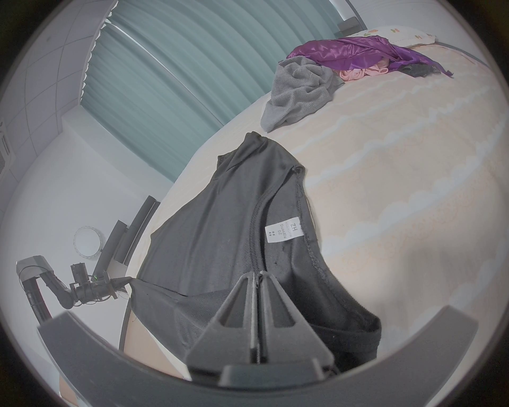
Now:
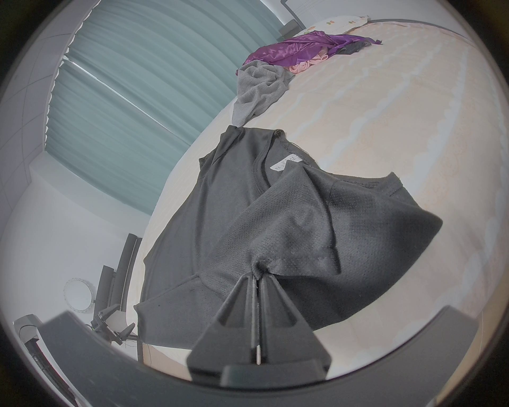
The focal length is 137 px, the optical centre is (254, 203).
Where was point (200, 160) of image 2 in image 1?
[219, 157]
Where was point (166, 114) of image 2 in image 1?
[204, 90]
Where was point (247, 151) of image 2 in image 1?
[260, 176]
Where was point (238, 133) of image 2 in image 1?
[259, 145]
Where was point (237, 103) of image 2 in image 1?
[270, 104]
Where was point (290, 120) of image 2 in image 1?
[318, 152]
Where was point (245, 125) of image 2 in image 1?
[271, 132]
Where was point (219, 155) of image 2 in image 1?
[235, 163]
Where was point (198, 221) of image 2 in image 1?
[197, 231]
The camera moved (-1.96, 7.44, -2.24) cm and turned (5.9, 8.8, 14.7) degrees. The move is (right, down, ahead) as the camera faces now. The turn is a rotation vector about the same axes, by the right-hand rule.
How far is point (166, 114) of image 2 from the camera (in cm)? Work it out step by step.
Same point in image 1: (204, 90)
Lens distortion: too large to triangulate
Depth by eye ≈ 118.6 cm
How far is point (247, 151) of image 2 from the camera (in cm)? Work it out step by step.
Same point in image 1: (260, 176)
Lens distortion: small
Corrected for the turn = (260, 176) rotated by (-5.9, -8.8, -14.7) degrees = (234, 192)
Shift in y = 192 − 151 = 41 px
Pixels from centre = 192 − 203 = -11 px
Depth = (focal length × move down − pixels from centre × move ahead) / shift = (137 × 7.44 − (-11) × (-2.24)) / 41 = (1019.28 − 24.64) / 41 = 994.64 / 41 = 24.3 cm
